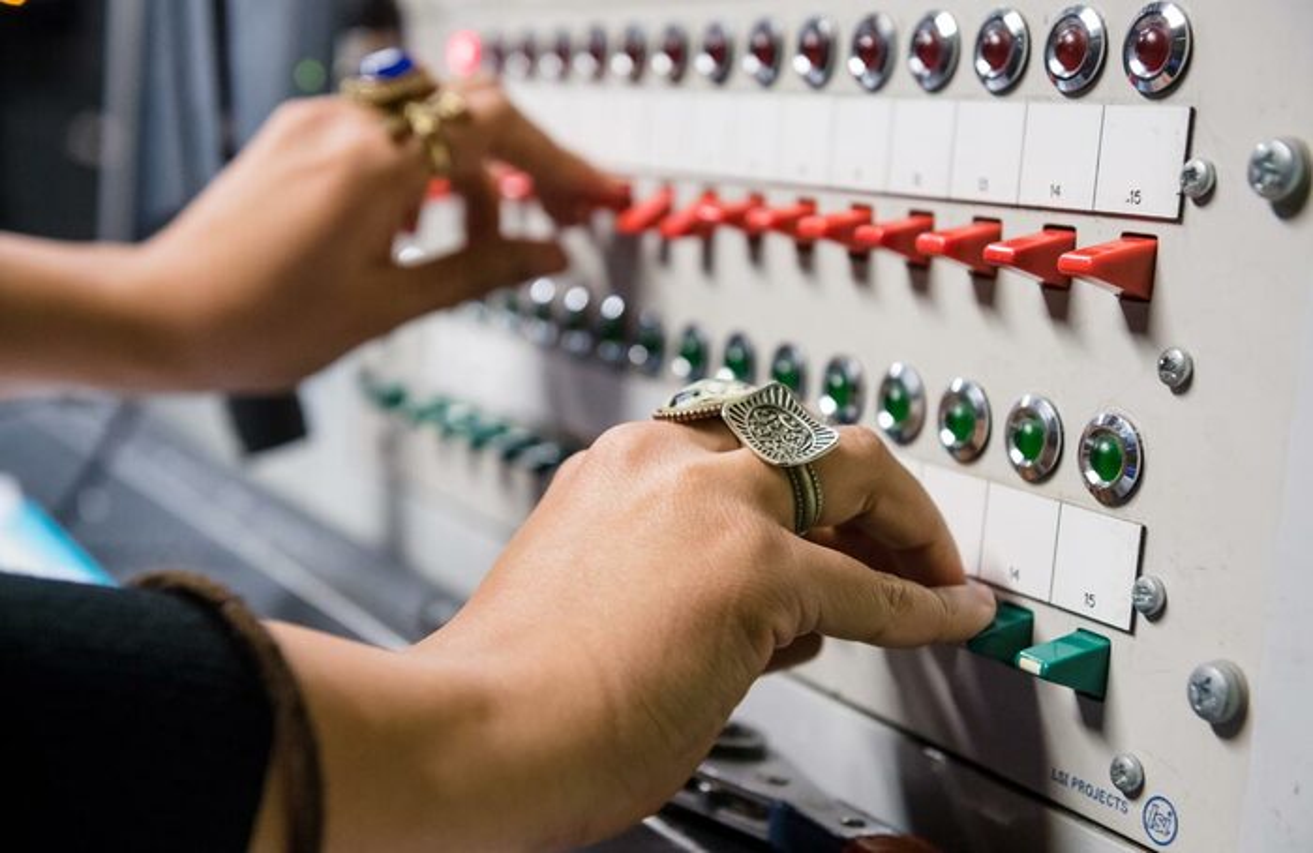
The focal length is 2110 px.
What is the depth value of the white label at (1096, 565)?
Roughly 58.4 cm.

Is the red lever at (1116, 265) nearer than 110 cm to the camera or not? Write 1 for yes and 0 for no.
1

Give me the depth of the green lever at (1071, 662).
Roughly 57.1 cm.

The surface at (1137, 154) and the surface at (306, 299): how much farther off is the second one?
Roughly 20.9 cm.

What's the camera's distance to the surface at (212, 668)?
Roughly 47.5 cm.

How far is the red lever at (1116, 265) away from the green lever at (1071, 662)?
Roughly 10.8 cm.

